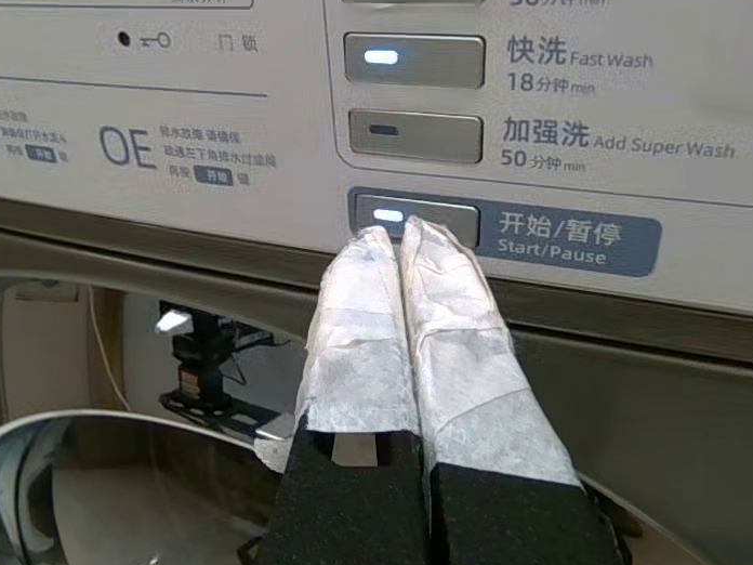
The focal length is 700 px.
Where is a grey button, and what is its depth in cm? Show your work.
Position in the image: (406, 58)
Endpoints: (345, 58), (483, 62)
Apparent size = √((483 − 345)² + (62 − 58)²) = 138 px
Physical size ≈ 3.0 cm
Distance = focal length × physical size / apparent size = 700 × 3.0 / 138 = 15.2 cm
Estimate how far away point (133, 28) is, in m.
0.169
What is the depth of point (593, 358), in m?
0.168
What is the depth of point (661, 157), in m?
0.136
